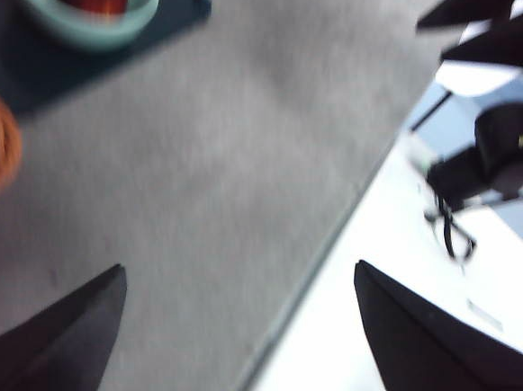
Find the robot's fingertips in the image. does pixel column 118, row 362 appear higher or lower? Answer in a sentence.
Pixel column 118, row 362 is lower in the image.
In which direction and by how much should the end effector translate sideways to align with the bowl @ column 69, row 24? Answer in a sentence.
Relative to the jaws, the side-to-side position of the bowl is 5.4 in to the left.
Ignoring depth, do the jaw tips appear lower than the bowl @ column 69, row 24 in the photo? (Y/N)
Y.
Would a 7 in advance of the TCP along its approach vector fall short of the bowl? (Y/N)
Y
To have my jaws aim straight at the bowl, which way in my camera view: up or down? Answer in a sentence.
In this camera frame, the fingers aim at the bowl once they move up.
